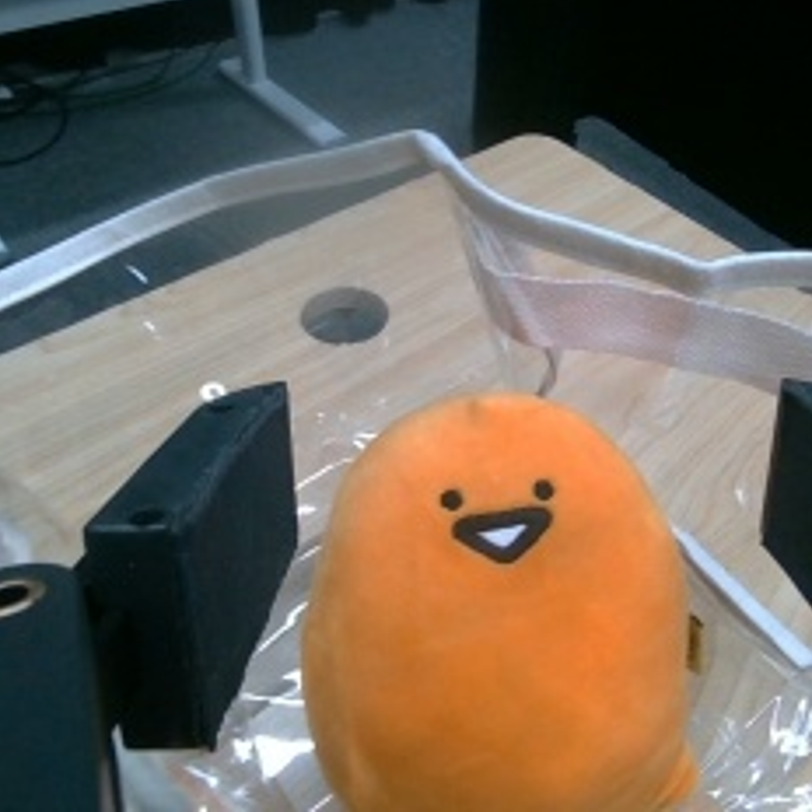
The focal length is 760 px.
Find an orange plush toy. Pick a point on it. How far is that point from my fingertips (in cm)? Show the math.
Where the fingertips would meet: at (523, 443), depth ≈ 11.4 cm
Orange plush toy: at (498, 673), depth ≈ 20.4 cm
Forward = object depth - fingertip depth = 20.4 - 11.4 = 9.0 cm
Right of the fingertips ≈ 0.1 cm
Down from the fingertips ≈ 6.8 cm
Distance = √(forward² + right² + down²) = √(9.0² + 0.1² + 6.8²) = 11.3 cm
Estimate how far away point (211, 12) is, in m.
1.963
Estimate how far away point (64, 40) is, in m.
1.815
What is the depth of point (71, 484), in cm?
35.3
